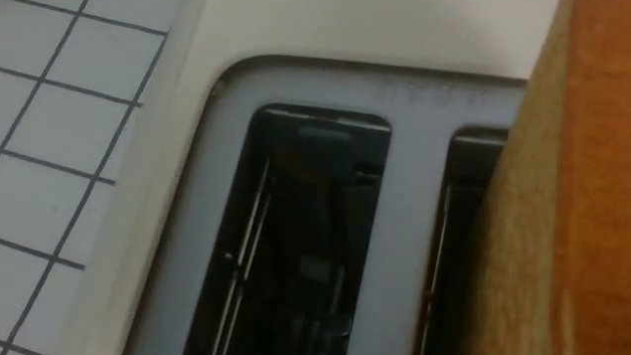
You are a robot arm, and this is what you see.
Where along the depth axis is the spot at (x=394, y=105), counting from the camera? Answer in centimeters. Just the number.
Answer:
18.8
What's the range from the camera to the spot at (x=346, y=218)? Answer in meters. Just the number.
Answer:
0.210
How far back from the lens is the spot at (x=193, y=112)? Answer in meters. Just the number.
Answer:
0.191
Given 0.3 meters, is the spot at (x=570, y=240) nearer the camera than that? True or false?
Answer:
true
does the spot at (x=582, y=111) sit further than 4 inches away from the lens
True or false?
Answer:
true
